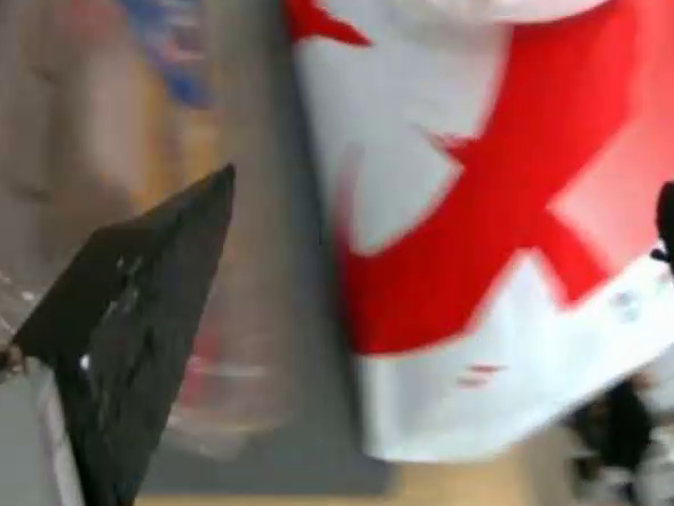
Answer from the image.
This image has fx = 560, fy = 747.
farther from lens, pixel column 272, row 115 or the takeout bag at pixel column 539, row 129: pixel column 272, row 115
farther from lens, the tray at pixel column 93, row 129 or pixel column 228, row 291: pixel column 228, row 291
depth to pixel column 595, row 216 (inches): 10
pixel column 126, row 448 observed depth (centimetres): 9
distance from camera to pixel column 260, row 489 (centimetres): 25
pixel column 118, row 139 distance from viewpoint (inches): 9
